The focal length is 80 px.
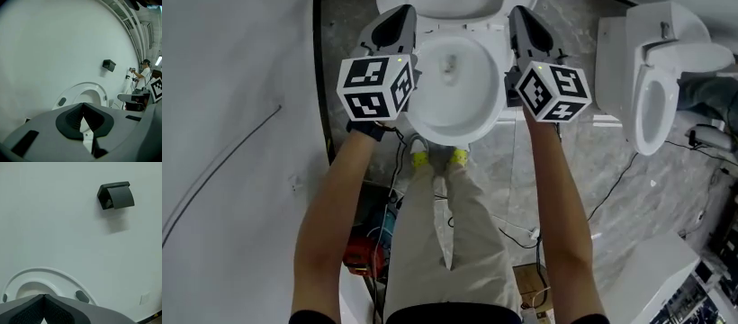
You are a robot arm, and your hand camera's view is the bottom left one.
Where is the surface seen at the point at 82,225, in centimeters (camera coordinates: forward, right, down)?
(48.1, 1.0, -9.5)

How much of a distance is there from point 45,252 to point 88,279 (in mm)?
311

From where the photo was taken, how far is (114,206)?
40.9 cm

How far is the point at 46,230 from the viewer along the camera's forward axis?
463 millimetres

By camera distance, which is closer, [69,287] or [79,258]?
[69,287]

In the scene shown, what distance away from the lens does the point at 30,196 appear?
442 millimetres

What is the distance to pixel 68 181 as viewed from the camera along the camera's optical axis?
1.532 ft

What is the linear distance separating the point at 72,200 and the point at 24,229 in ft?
1.150

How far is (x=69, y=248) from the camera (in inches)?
18.67

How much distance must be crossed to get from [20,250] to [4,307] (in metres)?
0.531

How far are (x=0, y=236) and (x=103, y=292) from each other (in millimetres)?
846

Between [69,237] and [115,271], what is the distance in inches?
13.30

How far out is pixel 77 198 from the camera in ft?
1.562

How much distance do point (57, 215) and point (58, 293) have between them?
419mm

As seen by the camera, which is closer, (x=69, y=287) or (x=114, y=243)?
(x=69, y=287)

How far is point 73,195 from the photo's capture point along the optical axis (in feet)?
1.552

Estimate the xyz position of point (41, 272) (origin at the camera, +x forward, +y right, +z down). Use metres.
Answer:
(0.189, -0.101, 0.080)

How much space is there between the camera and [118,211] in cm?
50.0

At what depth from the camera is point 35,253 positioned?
45.8 centimetres

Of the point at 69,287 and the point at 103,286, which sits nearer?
the point at 69,287

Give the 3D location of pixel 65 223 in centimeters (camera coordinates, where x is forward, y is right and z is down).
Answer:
(47.2, -8.7, -11.5)
